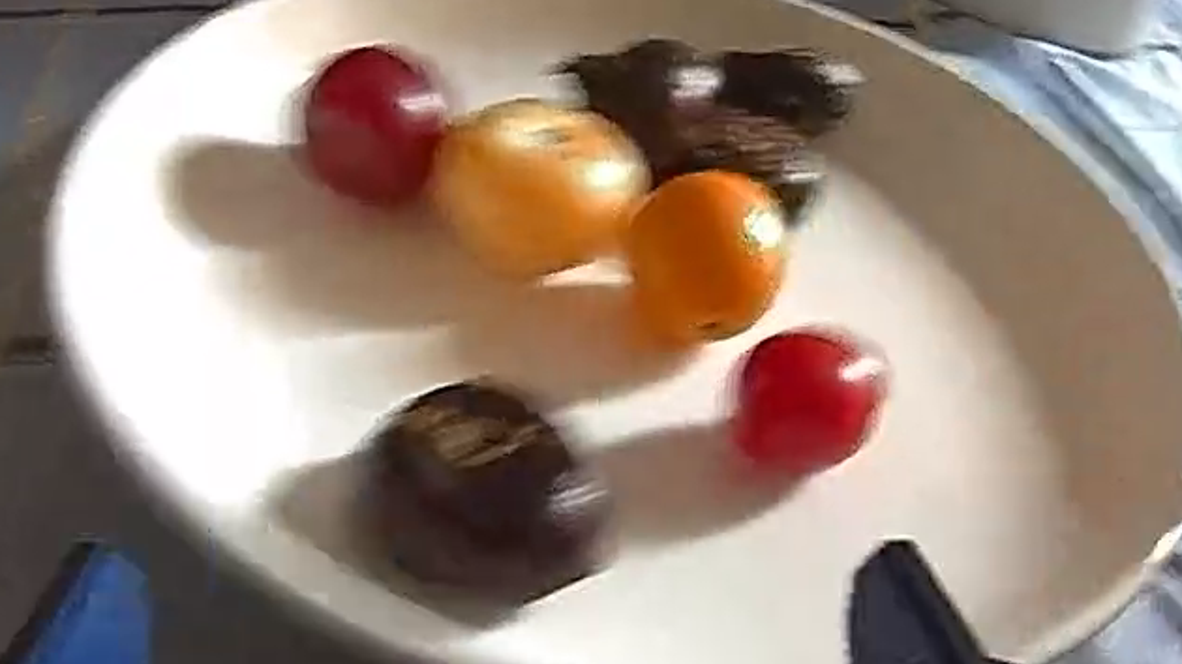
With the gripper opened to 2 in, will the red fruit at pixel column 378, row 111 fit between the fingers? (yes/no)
yes
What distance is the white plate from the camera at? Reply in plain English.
The range from the camera to the white plate is 9.6 in.
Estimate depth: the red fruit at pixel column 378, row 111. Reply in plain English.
The red fruit at pixel column 378, row 111 lies at roughly 10.3 in from the camera.
